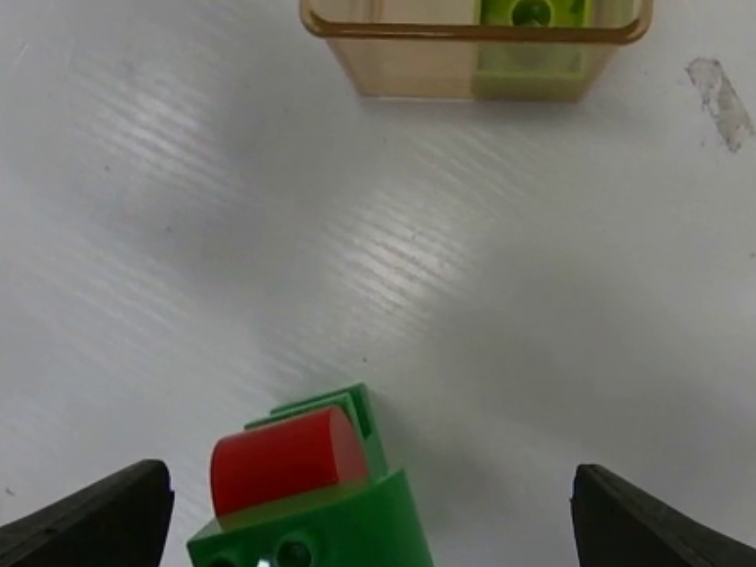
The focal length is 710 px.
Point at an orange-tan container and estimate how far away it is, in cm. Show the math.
Pixel: (418, 29)
Edges: (312, 31), (645, 31)
Size in pixels = 645 - 312 = 333 px
Actual size ≈ 7.6 cm
Distance from the camera = focal length · actual size / size in pixels = 710 · 7.6 / 333 = 16.2 cm
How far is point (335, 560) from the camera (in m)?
0.15
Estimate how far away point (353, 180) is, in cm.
23.0
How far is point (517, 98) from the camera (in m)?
0.22
